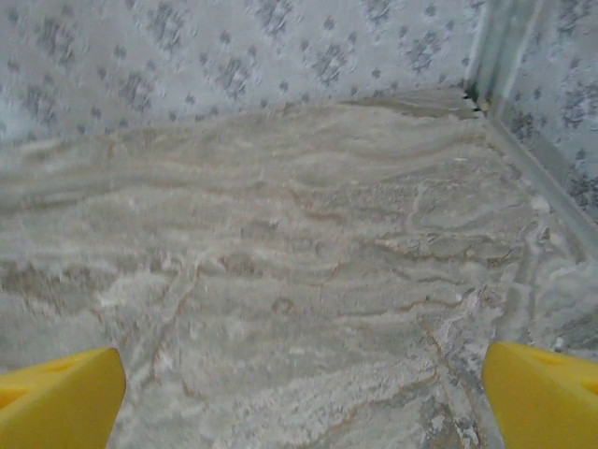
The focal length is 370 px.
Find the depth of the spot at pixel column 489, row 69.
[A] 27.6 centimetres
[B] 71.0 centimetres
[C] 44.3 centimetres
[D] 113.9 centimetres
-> [C] 44.3 centimetres
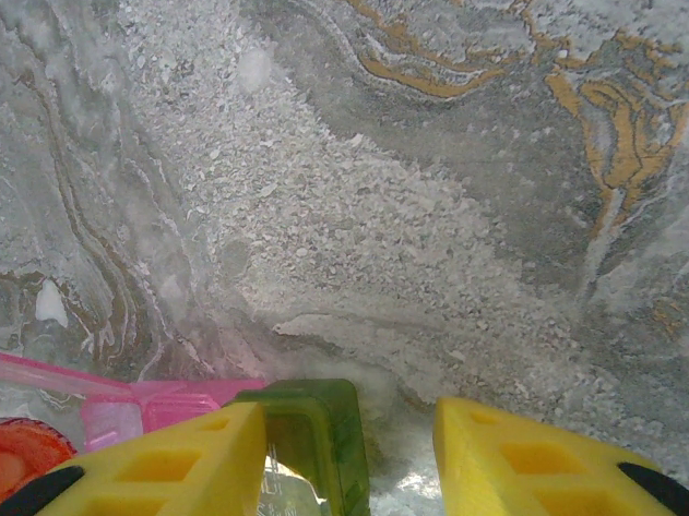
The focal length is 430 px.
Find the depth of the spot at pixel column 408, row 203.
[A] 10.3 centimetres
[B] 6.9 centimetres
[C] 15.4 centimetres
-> [A] 10.3 centimetres
